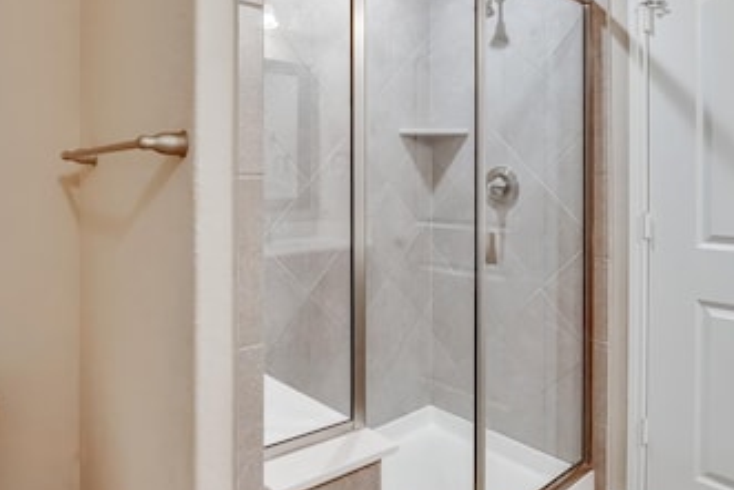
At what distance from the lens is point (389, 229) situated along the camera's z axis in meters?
2.19

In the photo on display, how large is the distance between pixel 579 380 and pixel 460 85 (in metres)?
1.21

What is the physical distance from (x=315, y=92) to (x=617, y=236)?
1287mm

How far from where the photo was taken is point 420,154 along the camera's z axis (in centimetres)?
235

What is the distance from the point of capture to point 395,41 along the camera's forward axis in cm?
209

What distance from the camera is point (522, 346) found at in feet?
7.39

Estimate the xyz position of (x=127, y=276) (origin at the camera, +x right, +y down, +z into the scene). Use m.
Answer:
(-0.53, 0.06, 1.10)

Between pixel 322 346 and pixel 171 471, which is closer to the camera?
pixel 171 471

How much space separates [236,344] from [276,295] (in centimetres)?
69

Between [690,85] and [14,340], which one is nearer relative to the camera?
[14,340]

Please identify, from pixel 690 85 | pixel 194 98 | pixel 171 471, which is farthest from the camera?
pixel 690 85

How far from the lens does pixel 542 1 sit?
2059 mm

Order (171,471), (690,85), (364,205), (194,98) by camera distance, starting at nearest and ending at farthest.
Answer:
(194,98) < (171,471) < (364,205) < (690,85)

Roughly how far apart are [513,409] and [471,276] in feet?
1.77

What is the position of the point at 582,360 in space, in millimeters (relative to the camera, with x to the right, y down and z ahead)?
(774, 409, 2265)

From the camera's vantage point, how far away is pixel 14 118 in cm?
124

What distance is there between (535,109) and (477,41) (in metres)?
0.47

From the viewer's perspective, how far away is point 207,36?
787mm

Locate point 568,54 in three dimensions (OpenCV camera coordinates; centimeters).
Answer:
(75, -75, 212)

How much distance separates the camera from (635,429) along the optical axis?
2.18 meters

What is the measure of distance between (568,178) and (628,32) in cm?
56

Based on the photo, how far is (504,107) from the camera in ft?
6.81

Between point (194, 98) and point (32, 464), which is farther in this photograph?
point (32, 464)
